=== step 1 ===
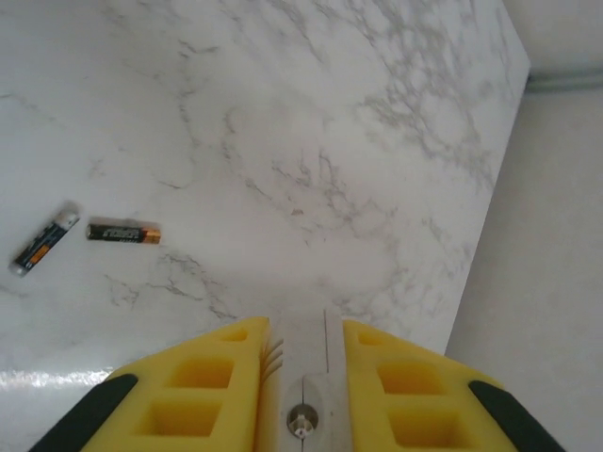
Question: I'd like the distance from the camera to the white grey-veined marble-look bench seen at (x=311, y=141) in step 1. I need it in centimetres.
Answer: ~33.1 centimetres

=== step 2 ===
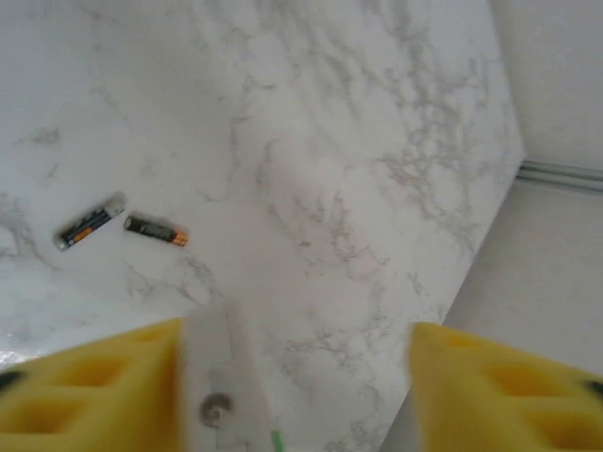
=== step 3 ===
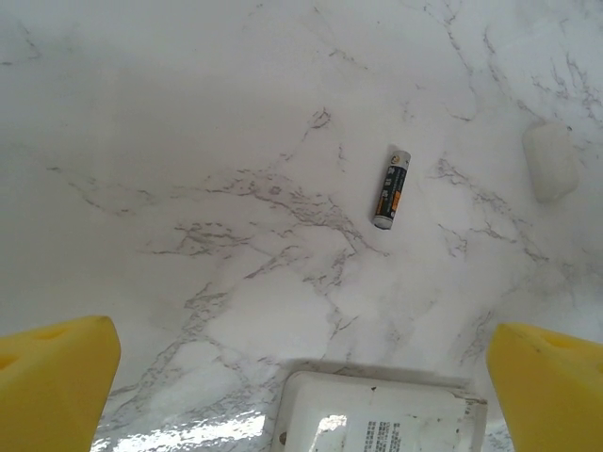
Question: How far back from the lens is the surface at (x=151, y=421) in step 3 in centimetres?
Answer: ~14.0 centimetres

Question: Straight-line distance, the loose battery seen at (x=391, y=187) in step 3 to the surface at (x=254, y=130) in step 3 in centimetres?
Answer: ~7.6 centimetres

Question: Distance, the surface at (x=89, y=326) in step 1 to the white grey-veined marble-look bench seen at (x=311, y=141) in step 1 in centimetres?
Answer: ~22.3 centimetres

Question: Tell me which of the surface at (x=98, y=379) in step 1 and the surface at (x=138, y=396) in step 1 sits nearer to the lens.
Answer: the surface at (x=138, y=396) in step 1

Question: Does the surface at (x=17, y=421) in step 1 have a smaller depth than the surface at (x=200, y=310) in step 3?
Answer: no

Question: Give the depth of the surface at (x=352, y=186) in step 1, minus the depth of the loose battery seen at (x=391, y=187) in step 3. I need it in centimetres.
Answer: 18.9 centimetres

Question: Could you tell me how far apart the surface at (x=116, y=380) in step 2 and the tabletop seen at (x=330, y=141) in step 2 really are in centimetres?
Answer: ~30.7 centimetres

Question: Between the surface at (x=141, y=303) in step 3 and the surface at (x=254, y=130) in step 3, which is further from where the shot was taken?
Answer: the surface at (x=254, y=130) in step 3

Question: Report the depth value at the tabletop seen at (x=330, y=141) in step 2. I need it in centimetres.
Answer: ~34.6 centimetres

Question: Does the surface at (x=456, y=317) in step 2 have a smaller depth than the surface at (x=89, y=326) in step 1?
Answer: no

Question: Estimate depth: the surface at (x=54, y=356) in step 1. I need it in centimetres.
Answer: ~22.3 centimetres

